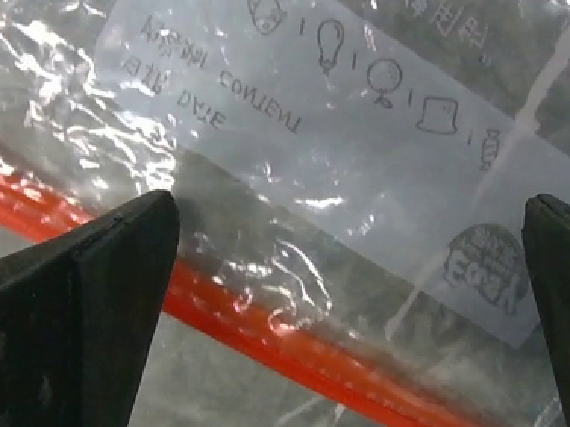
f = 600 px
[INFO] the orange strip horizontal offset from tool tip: left: 0.089 meters
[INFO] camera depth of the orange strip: 0.152 meters
